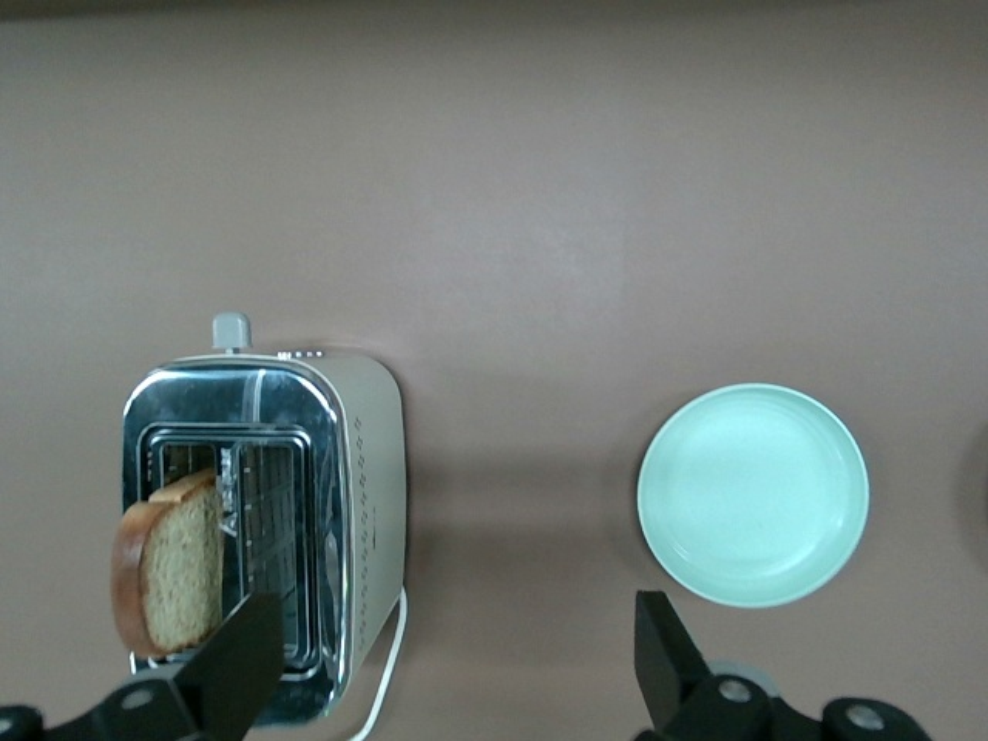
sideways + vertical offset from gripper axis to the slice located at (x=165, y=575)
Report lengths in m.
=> Aligning the claw with the slice located at (x=165, y=575) in the end effector's frame takes 0.193 meters left and 0.076 meters down.
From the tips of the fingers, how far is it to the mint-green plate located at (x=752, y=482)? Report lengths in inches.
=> Around 17.4 inches to the mint-green plate located at (x=752, y=482).
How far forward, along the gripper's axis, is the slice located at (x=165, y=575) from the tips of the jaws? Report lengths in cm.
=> About 19.2 centimeters along the axis.
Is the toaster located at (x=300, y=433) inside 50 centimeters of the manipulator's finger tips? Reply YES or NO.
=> YES
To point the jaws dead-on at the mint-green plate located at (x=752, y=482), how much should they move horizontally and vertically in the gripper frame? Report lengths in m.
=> Aligning the claw with the mint-green plate located at (x=752, y=482) in the gripper's own frame takes 0.238 meters right and 0.065 meters down.
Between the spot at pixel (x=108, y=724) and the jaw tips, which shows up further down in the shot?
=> The spot at pixel (x=108, y=724) is further down in the shot.
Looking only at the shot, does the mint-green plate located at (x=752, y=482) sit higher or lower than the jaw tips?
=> The mint-green plate located at (x=752, y=482) is higher in the shot.
